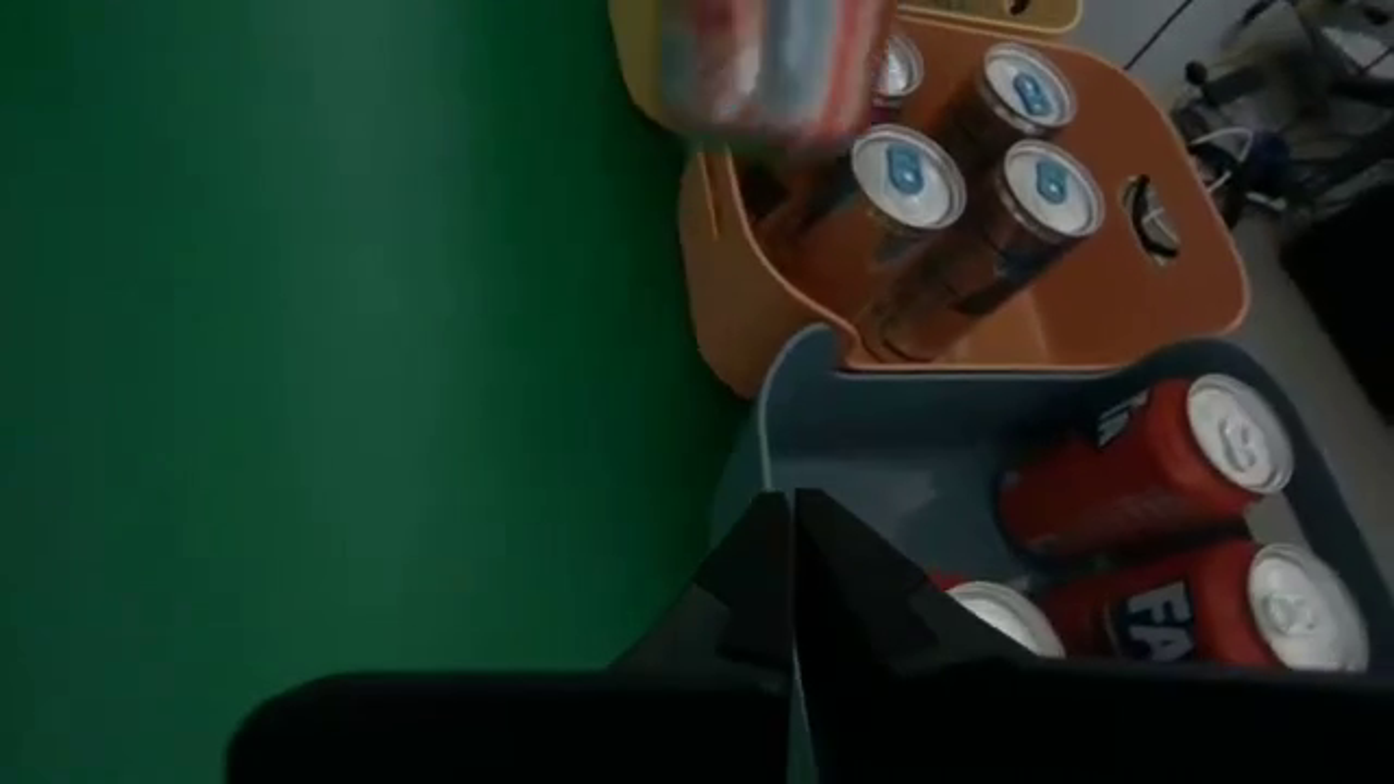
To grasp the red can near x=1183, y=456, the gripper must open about 6 centimeters.
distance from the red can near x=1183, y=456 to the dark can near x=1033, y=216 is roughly 12 centimeters
